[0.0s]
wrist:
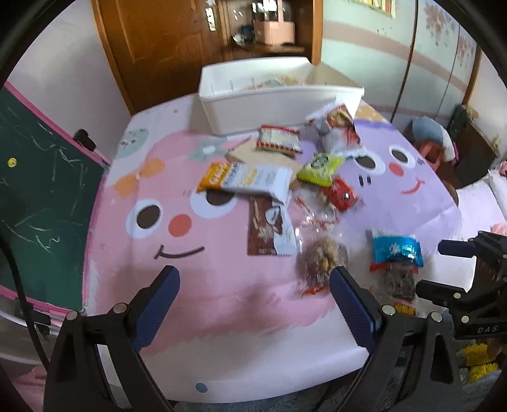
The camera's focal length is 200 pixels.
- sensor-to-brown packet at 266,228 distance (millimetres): 219
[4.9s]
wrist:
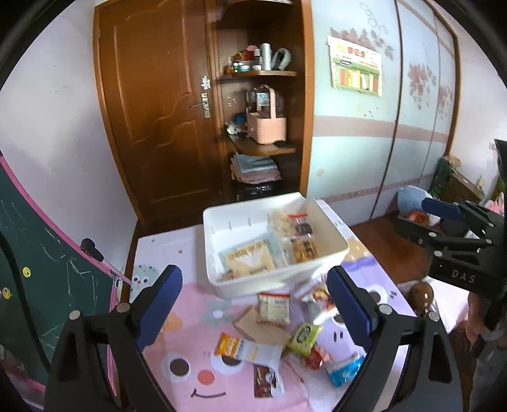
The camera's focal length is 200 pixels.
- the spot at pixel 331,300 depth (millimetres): 337
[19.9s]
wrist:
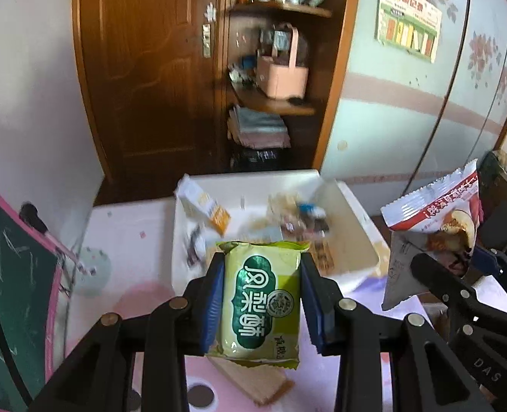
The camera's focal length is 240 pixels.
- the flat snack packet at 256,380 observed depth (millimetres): 261
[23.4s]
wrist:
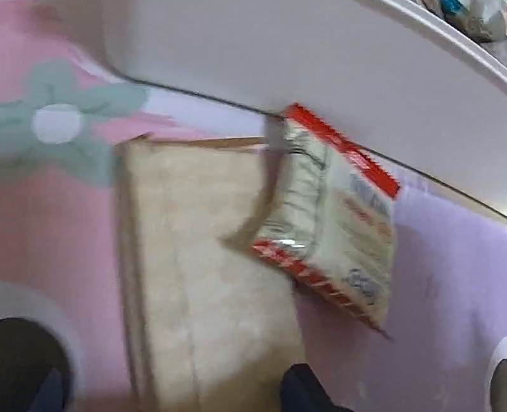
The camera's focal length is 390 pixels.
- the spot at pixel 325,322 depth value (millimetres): 148
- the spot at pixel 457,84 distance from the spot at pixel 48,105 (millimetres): 174
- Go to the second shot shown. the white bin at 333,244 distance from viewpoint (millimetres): 453
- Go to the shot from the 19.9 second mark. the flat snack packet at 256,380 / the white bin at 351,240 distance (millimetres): 288
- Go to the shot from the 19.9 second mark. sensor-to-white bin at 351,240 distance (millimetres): 400
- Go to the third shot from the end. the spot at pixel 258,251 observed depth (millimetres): 450
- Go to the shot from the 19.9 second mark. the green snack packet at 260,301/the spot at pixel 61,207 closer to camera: green snack packet at 260,301
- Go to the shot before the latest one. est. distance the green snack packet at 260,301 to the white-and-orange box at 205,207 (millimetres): 352
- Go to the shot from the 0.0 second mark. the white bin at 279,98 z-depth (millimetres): 281
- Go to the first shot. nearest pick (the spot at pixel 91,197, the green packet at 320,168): green packet at 320,168
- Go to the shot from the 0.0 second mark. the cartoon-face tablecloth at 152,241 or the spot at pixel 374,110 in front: cartoon-face tablecloth at 152,241
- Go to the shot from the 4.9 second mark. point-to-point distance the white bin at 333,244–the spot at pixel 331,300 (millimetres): 157
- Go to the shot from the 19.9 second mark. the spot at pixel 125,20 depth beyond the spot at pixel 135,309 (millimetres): 497
